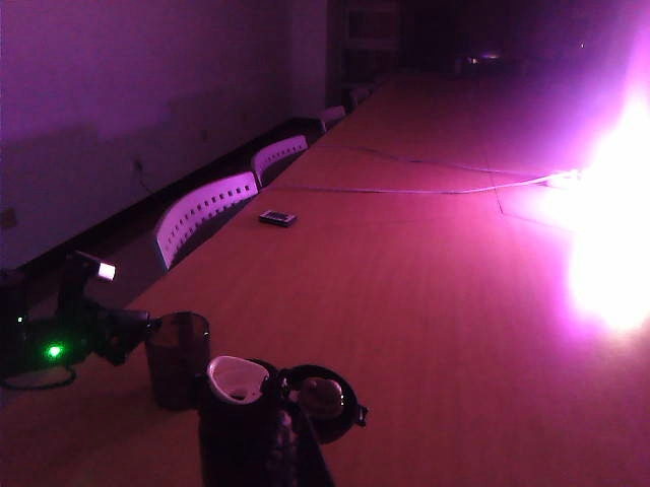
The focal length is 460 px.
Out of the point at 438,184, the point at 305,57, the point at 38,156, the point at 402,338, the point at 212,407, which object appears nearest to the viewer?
the point at 212,407

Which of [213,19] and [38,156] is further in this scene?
[213,19]

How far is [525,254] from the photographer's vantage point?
103.0 cm

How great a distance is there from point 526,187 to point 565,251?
48.2cm

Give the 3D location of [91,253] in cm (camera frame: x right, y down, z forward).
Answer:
(-138.4, 6.5, 268.9)

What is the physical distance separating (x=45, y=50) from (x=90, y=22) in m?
0.39

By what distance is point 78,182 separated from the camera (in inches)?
103.47

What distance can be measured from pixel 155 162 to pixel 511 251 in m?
2.87

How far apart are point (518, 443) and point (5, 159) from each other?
246.3cm

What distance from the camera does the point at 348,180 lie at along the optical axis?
151.2 cm

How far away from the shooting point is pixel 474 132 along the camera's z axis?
2222mm

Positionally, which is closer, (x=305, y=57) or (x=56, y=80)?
(x=56, y=80)

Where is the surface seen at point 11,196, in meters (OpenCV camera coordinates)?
(-1.532, -0.219, 2.225)

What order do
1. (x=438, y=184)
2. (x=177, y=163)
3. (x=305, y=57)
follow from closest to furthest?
1. (x=438, y=184)
2. (x=177, y=163)
3. (x=305, y=57)

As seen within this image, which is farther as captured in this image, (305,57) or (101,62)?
(305,57)

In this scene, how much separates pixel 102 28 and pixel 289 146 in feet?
5.46

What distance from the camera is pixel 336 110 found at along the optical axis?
262.1cm

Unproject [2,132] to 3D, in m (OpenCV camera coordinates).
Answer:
(-1.517, -0.507, 2.135)

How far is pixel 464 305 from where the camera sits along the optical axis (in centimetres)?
82.9

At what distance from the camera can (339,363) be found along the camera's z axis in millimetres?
677

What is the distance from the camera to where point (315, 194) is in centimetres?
137.9

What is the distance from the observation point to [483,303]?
0.84m

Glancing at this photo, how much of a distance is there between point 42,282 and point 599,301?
2.47 metres
